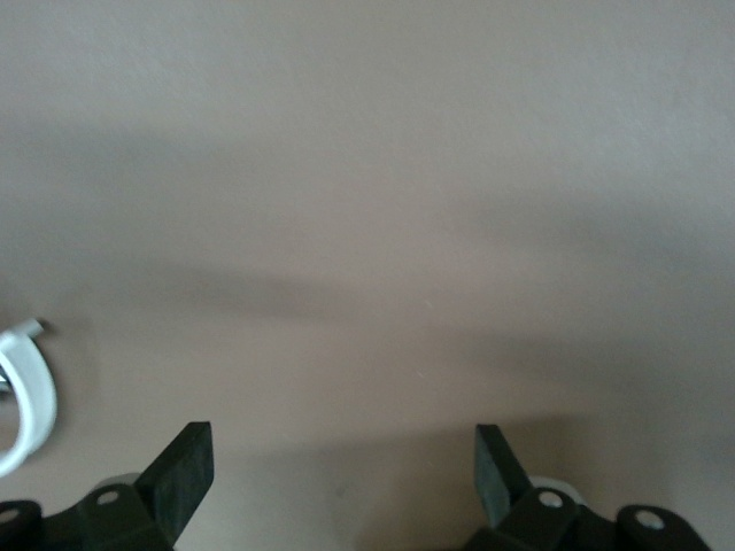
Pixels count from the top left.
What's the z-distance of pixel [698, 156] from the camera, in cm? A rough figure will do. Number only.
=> 27
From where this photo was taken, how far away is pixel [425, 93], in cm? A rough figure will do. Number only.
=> 27
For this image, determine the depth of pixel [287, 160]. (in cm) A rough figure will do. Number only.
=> 29
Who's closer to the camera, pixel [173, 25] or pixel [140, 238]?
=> pixel [173, 25]
